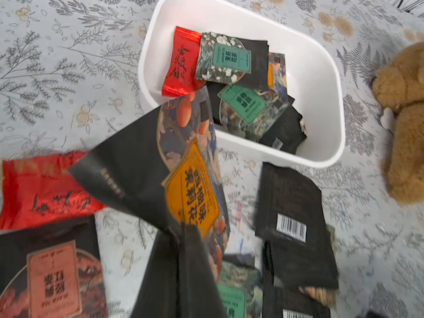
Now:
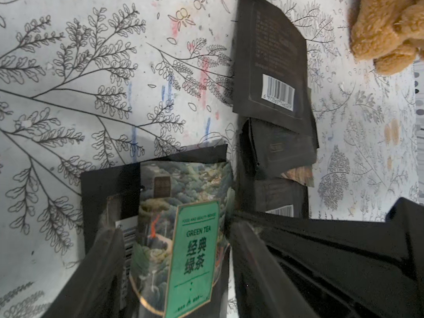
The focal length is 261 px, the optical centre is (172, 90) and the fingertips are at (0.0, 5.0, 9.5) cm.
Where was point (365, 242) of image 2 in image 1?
out of view
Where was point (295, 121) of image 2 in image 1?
[307, 250]
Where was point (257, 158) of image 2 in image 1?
[274, 271]
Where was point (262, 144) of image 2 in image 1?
[278, 261]
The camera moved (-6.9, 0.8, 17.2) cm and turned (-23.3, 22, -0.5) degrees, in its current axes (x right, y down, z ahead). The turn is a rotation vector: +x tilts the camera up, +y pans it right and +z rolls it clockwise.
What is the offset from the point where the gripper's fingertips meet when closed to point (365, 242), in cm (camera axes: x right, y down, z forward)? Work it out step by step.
Match in image 1: out of view, so can't triangulate
Depth by eye ≈ 12.0 cm
Right of the camera ≈ 8.9 cm
Down from the camera ≈ 6.5 cm
From the fingertips = (right, down, depth) − fingertips = (8.9, 6.5, 12.0) − (0.0, 5.0, 9.5) = (8.9, 1.5, 2.5) cm
Would closing now pinch that exact spot? no
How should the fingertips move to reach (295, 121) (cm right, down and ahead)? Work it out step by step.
Match in image 1: (307, 250)
Lens distortion: small
With the camera's turn undone = (307, 250) rotated by (23.3, -22, 0.5) degrees = (186, 119)
Disparity in x = 186 − 295 = -109 px
Pixels from centre = 186 − 172 = 14 px
Depth = (focal length × move right − pixels from centre × move ahead) / disparity = (261 × (-6.9) − 14 × 17.2) / (-109) = (-1800.9 − 240.8) / (-109) = -2041.7 / (-109) = 18.7 cm
Right of the camera = (x − centre x) × depth / focal length = (295 − 172) × 18.7 / 261 = 8.8 cm
Down from the camera = (y − centre y) × depth / focal length = (121 − 90) × 18.7 / 261 = 2.2 cm
From the fingertips = (right, down, depth) − fingertips = (8.8, 2.2, 18.7) − (0.0, 5.0, 9.5) = (8.8, -2.8, 9.2) cm
Would closing now pinch that exact spot? no
